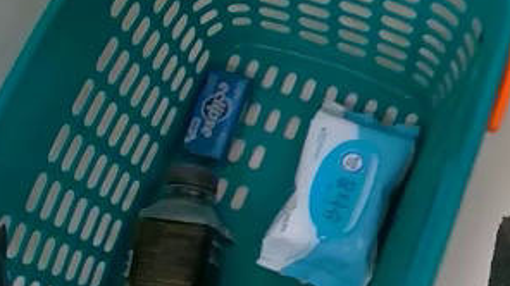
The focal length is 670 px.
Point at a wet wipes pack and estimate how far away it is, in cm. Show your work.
Location: (323, 236)
Edge pixels: (307, 281), (373, 118)
Size in the image = √((373 - 307)² + (281 - 118)²) = 176 px
Real size ≈ 13.8 cm
Distance from the camera = focal length × real size / size in the image = 670 × 13.8 / 176 = 52.5 cm
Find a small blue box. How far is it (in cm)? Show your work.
Location: (219, 102)
Edge pixels: (194, 108), (237, 121)
Size in the image = √((237 - 194)² + (121 - 108)²) = 45 px
Real size ≈ 3.8 cm
Distance from the camera = focal length × real size / size in the image = 670 × 3.8 / 45 = 56.6 cm
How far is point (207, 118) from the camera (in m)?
0.562
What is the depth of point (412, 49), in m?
0.524
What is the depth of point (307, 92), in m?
0.591
